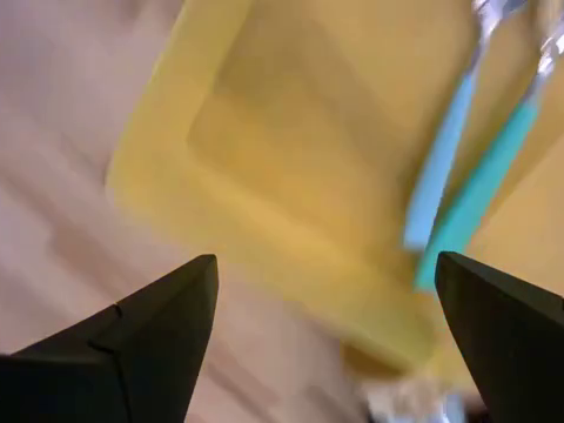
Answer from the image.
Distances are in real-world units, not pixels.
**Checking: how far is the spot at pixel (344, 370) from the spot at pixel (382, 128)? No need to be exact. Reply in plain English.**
The actual distance between the spot at pixel (344, 370) and the spot at pixel (382, 128) is close to 162 millimeters.

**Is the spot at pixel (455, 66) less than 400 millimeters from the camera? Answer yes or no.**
yes

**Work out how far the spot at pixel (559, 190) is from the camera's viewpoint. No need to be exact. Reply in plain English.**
From where the picture was taken, the spot at pixel (559, 190) is about 199 millimeters away.

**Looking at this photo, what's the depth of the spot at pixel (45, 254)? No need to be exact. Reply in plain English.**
In camera coordinates, the spot at pixel (45, 254) has a depth of 238 millimeters.

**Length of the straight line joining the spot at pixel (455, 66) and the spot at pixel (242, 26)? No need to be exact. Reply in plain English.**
The Euclidean distance from the spot at pixel (455, 66) to the spot at pixel (242, 26) measures 105 millimeters.

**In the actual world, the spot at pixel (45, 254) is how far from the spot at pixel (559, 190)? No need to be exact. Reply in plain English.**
Between the spot at pixel (45, 254) and the spot at pixel (559, 190), the distance is 299 millimeters.

